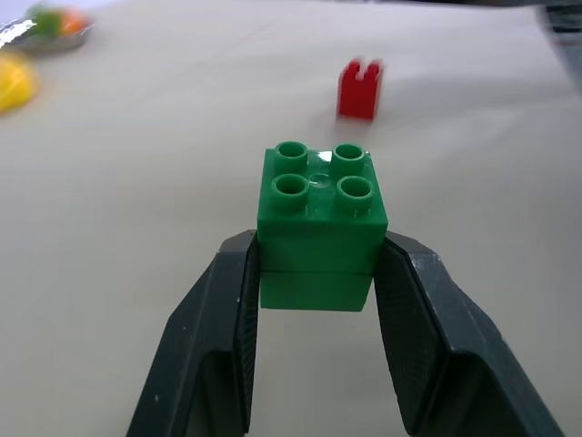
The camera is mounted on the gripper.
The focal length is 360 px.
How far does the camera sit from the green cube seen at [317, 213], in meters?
0.087
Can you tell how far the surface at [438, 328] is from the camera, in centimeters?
6.1
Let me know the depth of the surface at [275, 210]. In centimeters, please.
8.7
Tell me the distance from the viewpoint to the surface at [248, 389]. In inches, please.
2.7
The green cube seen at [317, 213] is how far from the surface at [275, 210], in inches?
0.4
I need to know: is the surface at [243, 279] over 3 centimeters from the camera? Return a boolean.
true
